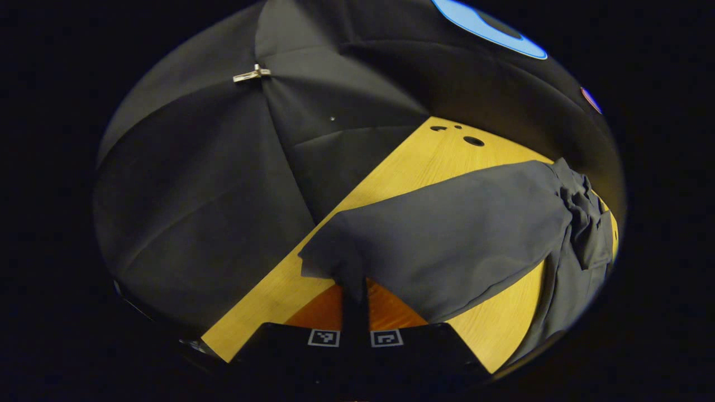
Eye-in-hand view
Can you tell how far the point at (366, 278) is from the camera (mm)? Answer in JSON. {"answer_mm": 139}
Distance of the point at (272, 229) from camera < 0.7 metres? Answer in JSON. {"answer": true}
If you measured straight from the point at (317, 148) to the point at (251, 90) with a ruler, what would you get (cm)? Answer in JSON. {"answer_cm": 28.1}
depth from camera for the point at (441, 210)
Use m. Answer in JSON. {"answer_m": 0.191}
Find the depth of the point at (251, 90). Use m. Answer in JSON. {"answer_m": 0.295}
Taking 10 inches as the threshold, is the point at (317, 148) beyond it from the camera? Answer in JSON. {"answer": true}
